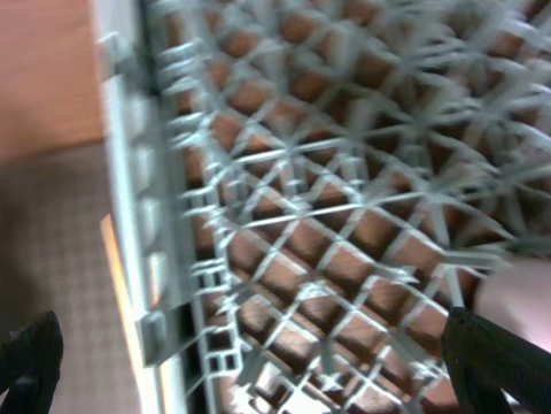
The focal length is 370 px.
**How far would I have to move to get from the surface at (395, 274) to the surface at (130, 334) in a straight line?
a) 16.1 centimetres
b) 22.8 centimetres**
b

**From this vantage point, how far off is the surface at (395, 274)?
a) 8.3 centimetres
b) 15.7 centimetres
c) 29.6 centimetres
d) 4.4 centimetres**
c

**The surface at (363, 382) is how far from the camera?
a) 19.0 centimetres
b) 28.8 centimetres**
b

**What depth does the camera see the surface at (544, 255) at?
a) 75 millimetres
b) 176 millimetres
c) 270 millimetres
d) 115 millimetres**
c

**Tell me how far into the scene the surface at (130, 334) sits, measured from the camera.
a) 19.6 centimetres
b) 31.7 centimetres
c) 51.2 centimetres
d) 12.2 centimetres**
b

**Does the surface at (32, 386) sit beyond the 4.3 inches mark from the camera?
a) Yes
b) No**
b

